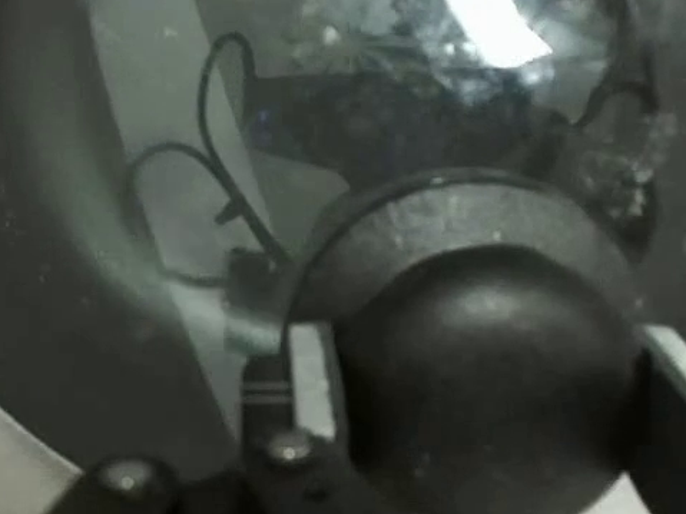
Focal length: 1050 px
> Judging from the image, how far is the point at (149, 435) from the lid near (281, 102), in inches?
Roughly 2.9 in
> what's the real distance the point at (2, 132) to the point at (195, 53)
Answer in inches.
Roughly 1.6 in
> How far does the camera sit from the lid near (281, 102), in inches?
Roughly 8.0 in
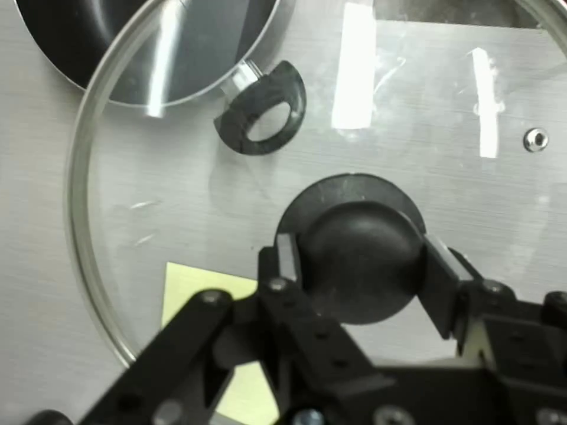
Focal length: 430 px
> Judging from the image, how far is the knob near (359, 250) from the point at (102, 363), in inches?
Roughly 20.4 in
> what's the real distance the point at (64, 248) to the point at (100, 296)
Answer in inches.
Roughly 14.5 in
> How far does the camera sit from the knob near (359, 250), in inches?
Roughly 5.9 in
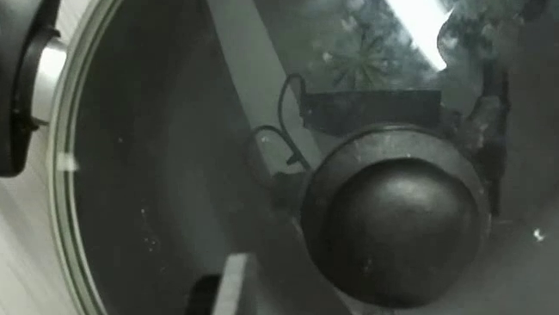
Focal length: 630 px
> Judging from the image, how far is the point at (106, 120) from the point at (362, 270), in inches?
Roughly 4.7 in
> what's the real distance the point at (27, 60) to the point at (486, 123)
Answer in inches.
Roughly 6.7 in
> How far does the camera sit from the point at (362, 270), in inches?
Roughly 7.2 in
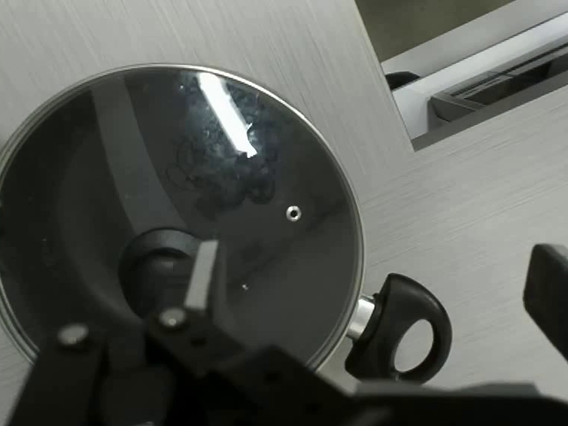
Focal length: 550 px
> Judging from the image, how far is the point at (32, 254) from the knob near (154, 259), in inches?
Roughly 4.3 in
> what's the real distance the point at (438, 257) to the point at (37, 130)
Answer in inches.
Roughly 12.9 in
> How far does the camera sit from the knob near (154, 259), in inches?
Roughly 12.3 in
